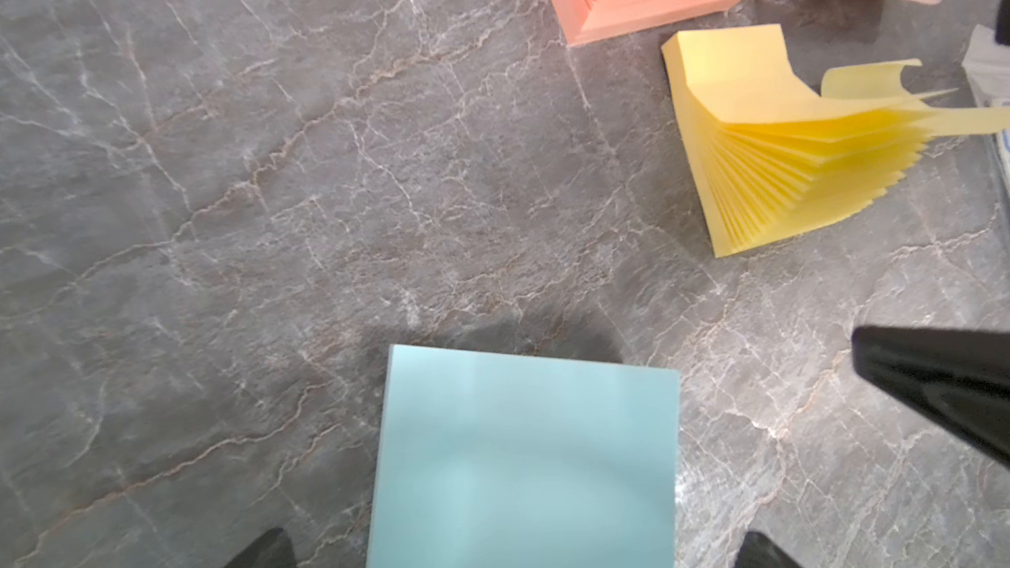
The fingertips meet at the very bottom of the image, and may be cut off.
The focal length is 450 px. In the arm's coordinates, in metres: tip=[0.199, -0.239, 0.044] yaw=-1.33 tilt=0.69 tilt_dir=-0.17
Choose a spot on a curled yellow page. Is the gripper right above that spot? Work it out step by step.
Curled yellow page: at (796, 156)
Going straight down, the gripper lands at: (491, 537)
Gap right in the image ≈ 0.092 m
Gap up in the image ≈ 0.096 m
Image right, in the arm's axes = (cos(yaw), sin(yaw)) = (cos(-1.33), sin(-1.33)) = (0.238, -0.971)
Image up, in the arm's axes = (-sin(yaw), cos(yaw)) = (0.971, 0.238)
Move = gap right × image right + gap up × image up = 0.092 × (0.238, -0.971) + 0.096 × (0.971, 0.238) = (0.115, -0.066) m
New position = tip + move = (0.199, -0.239) + (0.115, -0.066) = (0.314, -0.305) m
Length of the move = √(0.115² + (-0.066)²) = 0.133 m
Lined up (within 0.02 m)? 0.133 ≥ 0.02, so no
